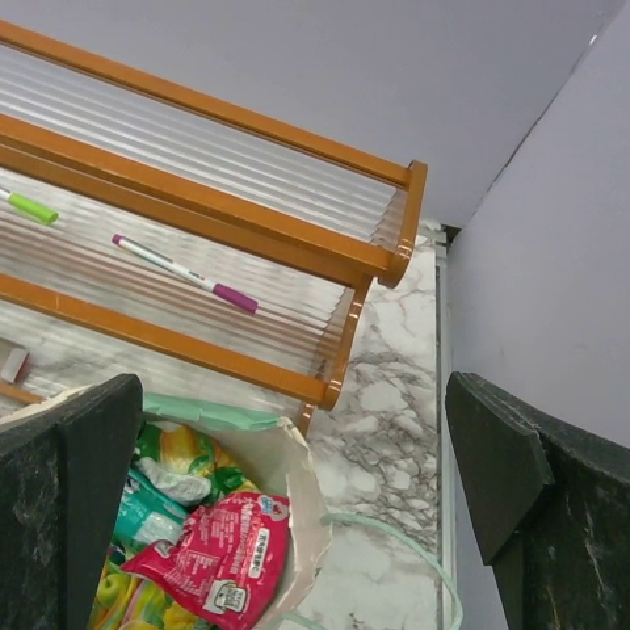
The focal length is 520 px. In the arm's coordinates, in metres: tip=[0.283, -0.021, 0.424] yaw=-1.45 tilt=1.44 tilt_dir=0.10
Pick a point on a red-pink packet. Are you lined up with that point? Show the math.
Red-pink packet: pixel (219, 571)
Spot straight below the gripper: (224, 528)
Error right in the picture ≈ 0.000 m
Error up in the picture ≈ -0.026 m
Picture right, in the arm's axes = (cos(yaw), sin(yaw)) = (cos(-1.45), sin(-1.45)) = (0.121, -0.993)
Picture up, in the arm's axes = (-sin(yaw), cos(yaw)) = (0.993, 0.121)
Move = error right × picture right + error up × picture up = 0.000 × (0.121, -0.993) + (-0.026) × (0.993, 0.121) = (-0.026, -0.003) m
Target = tip + move = (0.283, -0.021) + (-0.026, -0.003) = (0.257, -0.024) m
Length of the move = √((-0.026)² + (-0.003)²) = 0.026 m
Lined up (within 0.02 m)? 0.026 ≥ 0.02, so no
